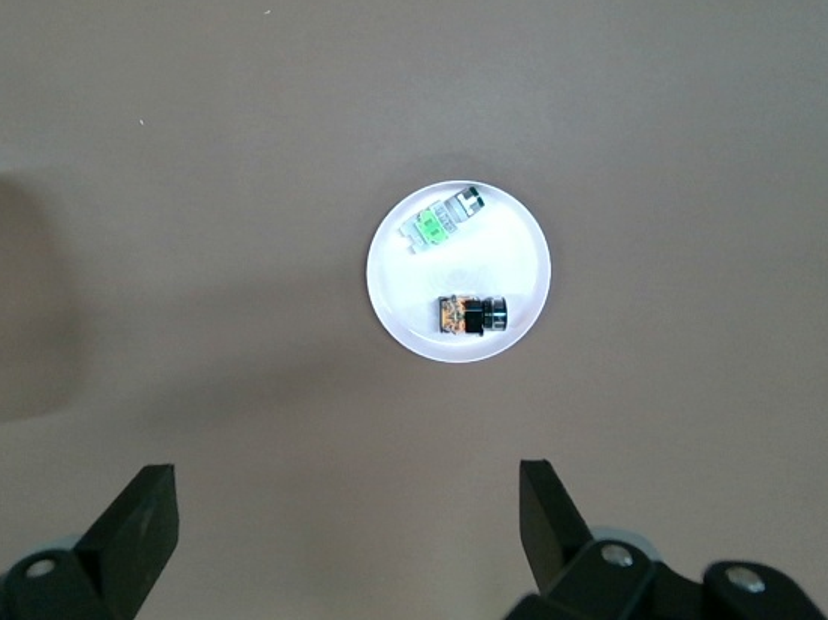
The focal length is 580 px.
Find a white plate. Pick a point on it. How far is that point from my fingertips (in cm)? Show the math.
Where the fingertips would meet: pixel (347, 473), depth ≈ 16.4 cm
White plate: pixel (497, 255), depth ≈ 59.5 cm
Forward = object depth - fingertip depth = 59.5 - 16.4 = 43.1 cm
Right of the fingertips ≈ 12.5 cm
Down from the fingertips ≈ -6.6 cm
Straight-line distance = sqrt(forward^2 + right^2 + down^2) = sqrt(43.1^2 + 12.5^2 + (-6.6)^2) = 45.4 cm
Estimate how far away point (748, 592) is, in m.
0.092
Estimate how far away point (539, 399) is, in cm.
61.6
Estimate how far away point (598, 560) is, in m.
0.104
